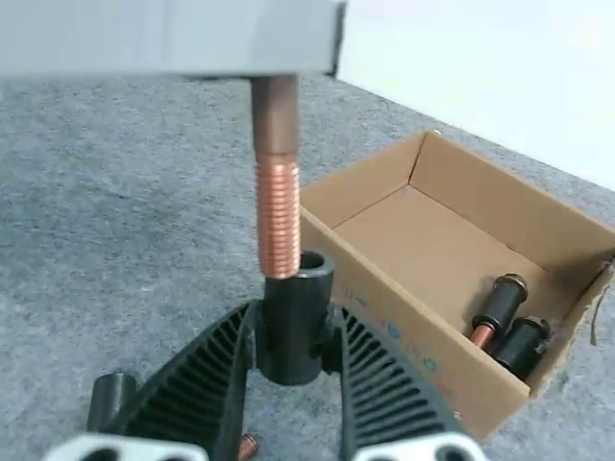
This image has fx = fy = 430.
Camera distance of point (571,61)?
Approx. 381 millimetres
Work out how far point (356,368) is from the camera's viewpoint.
Approx. 98 millimetres
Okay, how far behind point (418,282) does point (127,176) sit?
Approx. 44 millimetres
